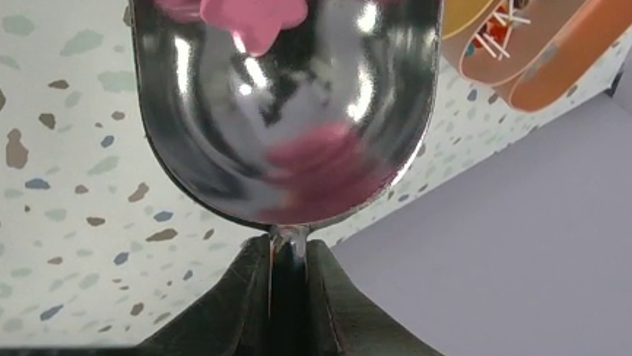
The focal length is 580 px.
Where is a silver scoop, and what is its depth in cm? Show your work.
Position in the image: (283, 140)
Endpoints: (136, 66), (436, 53)
Size in pixels = √((436 - 136)² + (66 - 53)²) = 300 px
Physical size ≈ 6.4 cm
Depth = focal length · physical size / size in pixels = 580 · 6.4 / 300 = 12.4 cm
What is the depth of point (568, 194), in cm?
69.6
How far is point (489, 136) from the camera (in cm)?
63.4
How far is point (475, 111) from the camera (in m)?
0.571
